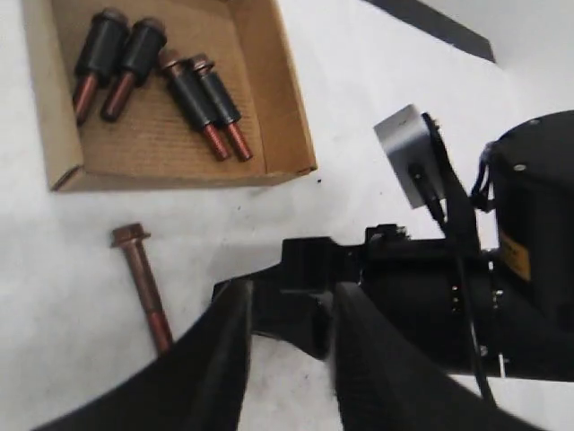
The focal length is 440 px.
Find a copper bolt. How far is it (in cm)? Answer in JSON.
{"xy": [128, 237], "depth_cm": 22.6}
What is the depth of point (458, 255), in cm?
19.8
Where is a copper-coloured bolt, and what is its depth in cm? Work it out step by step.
Position in the image: (230, 116)
Endpoints: (198, 55), (249, 158)
Size in the image = sqrt((249 - 198)^2 + (158 - 55)^2) = 115 px
Actual size ≈ 7.3 cm
Depth = focal length * actual size / size in the image = 440 * 7.3 / 115 = 27.9 cm
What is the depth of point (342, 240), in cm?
35.4
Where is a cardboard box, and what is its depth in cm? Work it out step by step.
Position in the image: (150, 150)
Endpoints: (35, 96), (298, 87)
Size in the image = sqrt((298 - 35)^2 + (96 - 87)^2) = 263 px
Actual size ≈ 15.9 cm
Depth = focal length * actual size / size in the image = 440 * 15.9 / 263 = 26.6 cm
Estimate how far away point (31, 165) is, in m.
0.22
